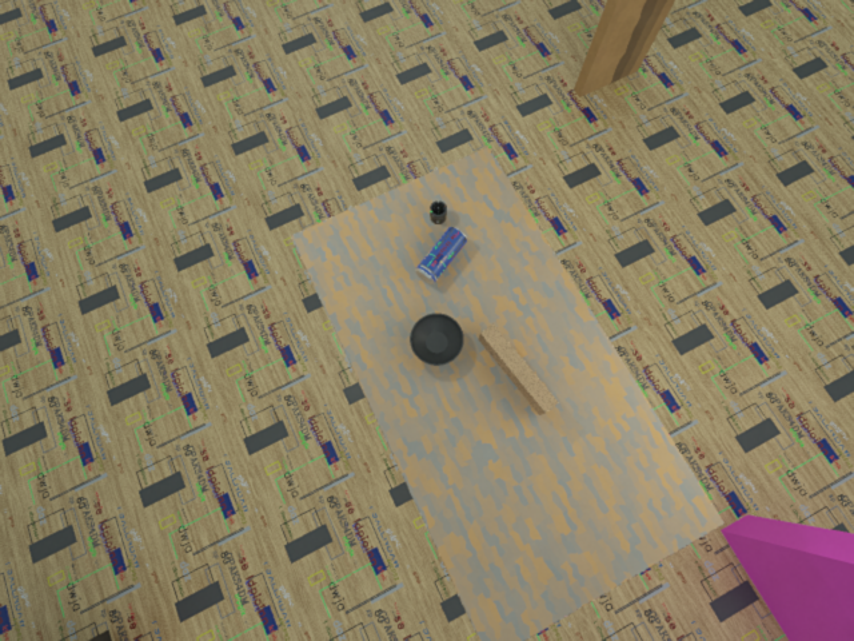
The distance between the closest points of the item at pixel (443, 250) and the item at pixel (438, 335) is 7.3 cm.
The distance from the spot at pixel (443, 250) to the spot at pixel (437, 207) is 13.0 cm.
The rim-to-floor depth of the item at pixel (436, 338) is 3.2 cm.
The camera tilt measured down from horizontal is 74 degrees.
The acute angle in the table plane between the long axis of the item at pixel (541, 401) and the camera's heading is 34 degrees.
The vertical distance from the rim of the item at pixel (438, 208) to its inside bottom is 3.7 cm.
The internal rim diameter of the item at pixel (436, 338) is 10.9 cm.
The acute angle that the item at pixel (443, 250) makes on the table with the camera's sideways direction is 53 degrees.
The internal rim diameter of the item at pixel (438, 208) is 3.2 cm.
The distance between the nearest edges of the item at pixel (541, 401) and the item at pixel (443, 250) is 15.6 cm.
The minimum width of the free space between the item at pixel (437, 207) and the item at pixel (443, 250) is 2.8 cm.
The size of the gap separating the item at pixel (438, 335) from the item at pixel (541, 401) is 3.4 cm.
